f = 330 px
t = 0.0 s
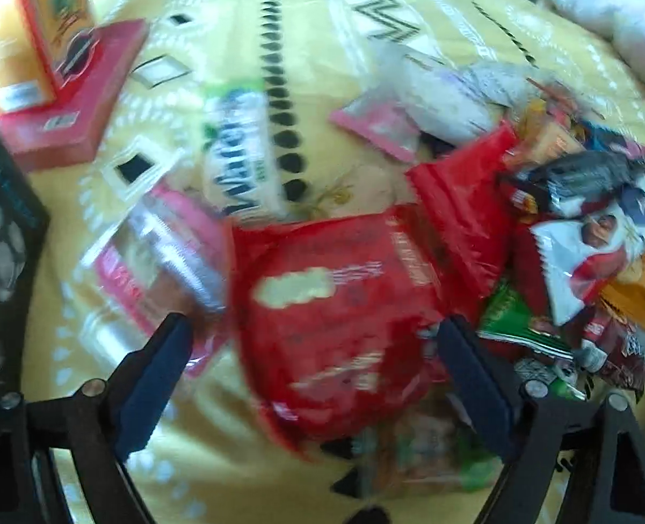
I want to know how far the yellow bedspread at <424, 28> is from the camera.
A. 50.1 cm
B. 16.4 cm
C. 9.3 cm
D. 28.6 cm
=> D
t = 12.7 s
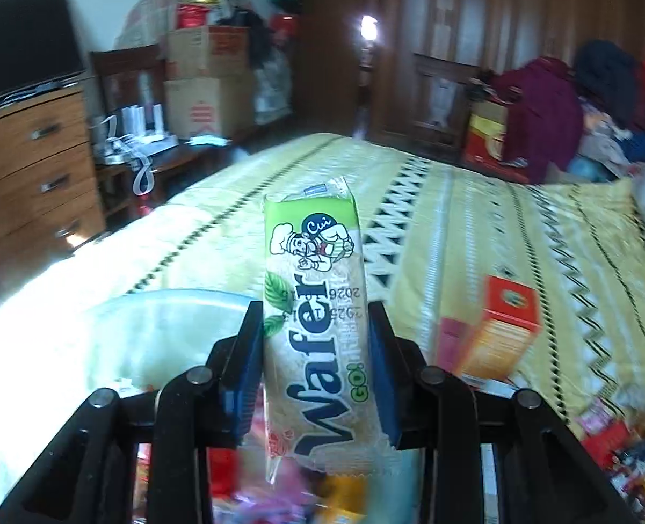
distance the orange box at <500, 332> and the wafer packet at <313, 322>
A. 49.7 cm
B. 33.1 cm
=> B
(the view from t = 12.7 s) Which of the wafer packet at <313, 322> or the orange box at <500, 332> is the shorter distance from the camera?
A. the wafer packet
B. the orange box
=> A
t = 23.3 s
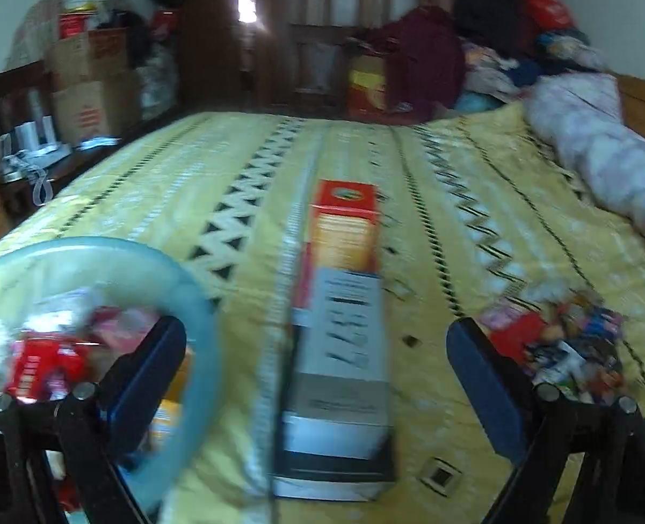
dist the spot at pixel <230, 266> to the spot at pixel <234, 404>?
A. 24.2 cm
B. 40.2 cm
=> A
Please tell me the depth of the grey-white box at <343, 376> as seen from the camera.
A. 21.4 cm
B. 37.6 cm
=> A
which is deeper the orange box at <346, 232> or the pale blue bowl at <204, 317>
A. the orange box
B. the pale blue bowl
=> A
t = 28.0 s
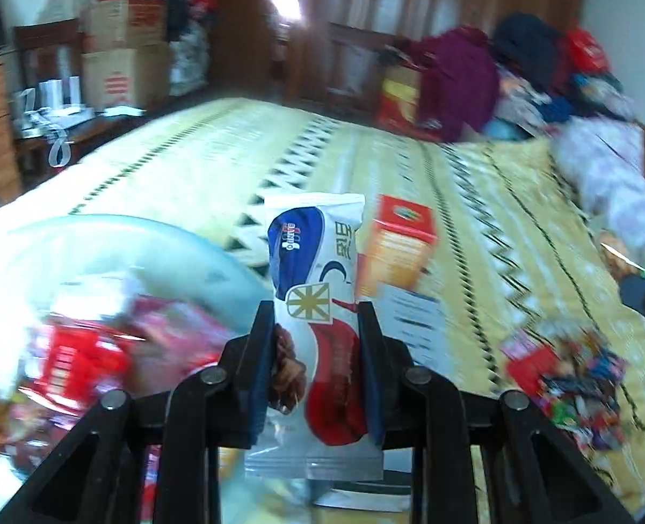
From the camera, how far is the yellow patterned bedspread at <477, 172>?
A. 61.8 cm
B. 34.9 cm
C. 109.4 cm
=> C
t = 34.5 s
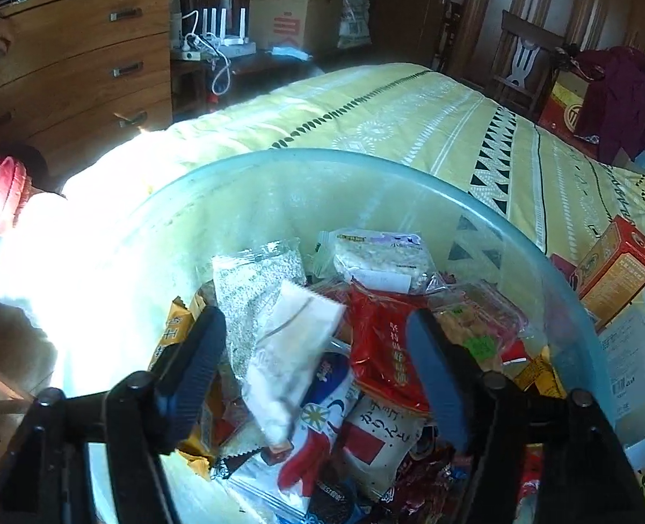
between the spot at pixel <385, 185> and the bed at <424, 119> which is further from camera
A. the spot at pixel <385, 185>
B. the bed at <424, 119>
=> B
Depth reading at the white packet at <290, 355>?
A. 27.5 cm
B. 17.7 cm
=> B
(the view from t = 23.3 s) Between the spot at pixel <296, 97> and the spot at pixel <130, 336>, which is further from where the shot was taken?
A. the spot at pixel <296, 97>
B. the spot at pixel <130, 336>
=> A
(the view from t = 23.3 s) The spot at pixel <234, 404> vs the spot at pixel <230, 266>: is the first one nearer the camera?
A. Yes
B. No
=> A
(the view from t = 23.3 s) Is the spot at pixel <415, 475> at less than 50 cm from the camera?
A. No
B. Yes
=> B
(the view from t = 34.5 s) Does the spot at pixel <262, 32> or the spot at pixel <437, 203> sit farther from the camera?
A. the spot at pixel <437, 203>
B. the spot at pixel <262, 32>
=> B
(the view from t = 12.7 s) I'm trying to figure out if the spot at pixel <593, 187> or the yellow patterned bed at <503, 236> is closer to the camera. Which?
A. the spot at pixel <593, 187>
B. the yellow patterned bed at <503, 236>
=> B
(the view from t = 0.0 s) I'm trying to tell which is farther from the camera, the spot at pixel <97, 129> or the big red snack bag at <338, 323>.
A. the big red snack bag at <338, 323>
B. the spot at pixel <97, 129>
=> B
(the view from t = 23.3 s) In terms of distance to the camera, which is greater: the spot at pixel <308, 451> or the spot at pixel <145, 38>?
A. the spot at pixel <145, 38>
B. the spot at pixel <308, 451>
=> A
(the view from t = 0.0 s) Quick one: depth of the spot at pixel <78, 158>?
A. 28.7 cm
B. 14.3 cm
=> B
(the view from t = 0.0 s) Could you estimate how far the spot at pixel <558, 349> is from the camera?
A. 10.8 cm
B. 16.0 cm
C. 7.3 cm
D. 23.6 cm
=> A
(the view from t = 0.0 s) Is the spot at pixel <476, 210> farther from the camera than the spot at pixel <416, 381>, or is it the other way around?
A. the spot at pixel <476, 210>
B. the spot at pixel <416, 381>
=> A
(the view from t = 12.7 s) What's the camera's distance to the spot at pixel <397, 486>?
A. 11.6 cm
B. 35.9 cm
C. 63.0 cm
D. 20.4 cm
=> D
